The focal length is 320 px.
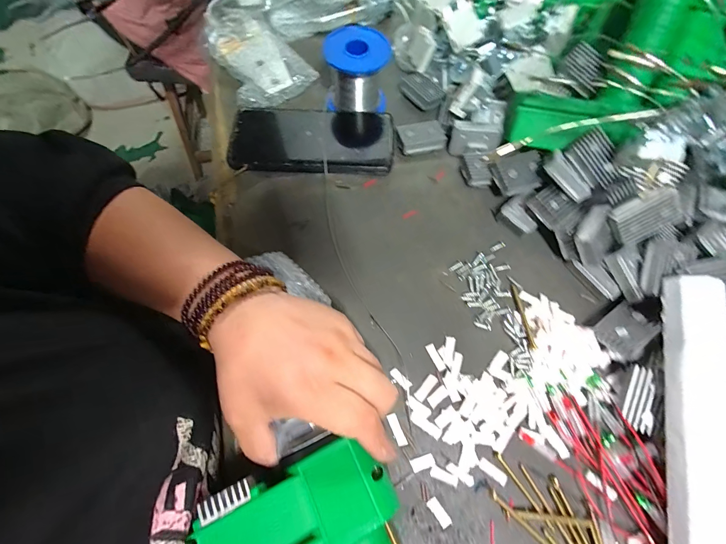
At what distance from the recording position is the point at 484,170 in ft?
1.026

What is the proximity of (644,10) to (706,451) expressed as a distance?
1.125 feet

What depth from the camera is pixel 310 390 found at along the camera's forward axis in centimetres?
17.9

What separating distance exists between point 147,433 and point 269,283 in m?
0.111

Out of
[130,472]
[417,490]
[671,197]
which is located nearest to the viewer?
[130,472]

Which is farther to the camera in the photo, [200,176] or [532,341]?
[200,176]

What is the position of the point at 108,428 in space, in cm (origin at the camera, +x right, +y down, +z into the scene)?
(-13.7, 8.4, 17.2)

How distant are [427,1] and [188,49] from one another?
544 mm

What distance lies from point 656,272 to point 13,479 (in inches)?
16.06

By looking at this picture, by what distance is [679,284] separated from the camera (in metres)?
0.235

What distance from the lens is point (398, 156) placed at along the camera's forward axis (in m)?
0.332

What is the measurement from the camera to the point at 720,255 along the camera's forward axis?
0.250 m

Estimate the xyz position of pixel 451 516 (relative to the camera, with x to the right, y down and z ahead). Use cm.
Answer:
(6.2, 17.0, 22.3)

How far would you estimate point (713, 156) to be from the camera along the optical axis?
25.8 centimetres

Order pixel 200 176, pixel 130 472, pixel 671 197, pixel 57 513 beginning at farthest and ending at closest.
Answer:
pixel 200 176 > pixel 671 197 > pixel 130 472 > pixel 57 513

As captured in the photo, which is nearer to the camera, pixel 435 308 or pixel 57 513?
pixel 57 513

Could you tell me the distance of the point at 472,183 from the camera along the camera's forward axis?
31.6 cm

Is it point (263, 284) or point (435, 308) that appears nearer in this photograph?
point (263, 284)

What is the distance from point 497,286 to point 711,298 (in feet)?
0.458

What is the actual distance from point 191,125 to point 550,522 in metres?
1.468

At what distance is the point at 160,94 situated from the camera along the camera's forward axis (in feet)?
2.831

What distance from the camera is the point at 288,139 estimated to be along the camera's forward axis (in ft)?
1.065

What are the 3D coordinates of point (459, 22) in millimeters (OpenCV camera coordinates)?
(101, -262, 336)
